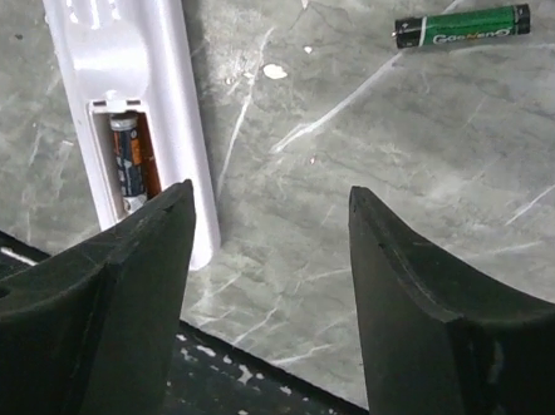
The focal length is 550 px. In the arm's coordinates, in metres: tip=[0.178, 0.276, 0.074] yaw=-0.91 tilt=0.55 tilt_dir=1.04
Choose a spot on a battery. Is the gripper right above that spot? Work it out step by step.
Battery: pixel (445, 29)
Going straight down, the gripper lands at: (312, 118)
Error right in the image ≈ 0.045 m
Error up in the image ≈ 0.037 m
Image right, in the arm's axes = (cos(yaw), sin(yaw)) = (cos(-0.91), sin(-0.91)) = (0.614, -0.790)
Image up, in the arm's axes = (-sin(yaw), cos(yaw)) = (0.790, 0.614)
Move = error right · image right + error up · image up = 0.045 · (0.614, -0.790) + 0.037 · (0.790, 0.614) = (0.057, -0.013) m
New position = tip + move = (0.178, 0.276) + (0.057, -0.013) = (0.235, 0.263) m
Length of the move = √(0.057² + (-0.013)²) = 0.058 m
Lined up (within 0.02 m)? 0.058 ≥ 0.02, so no
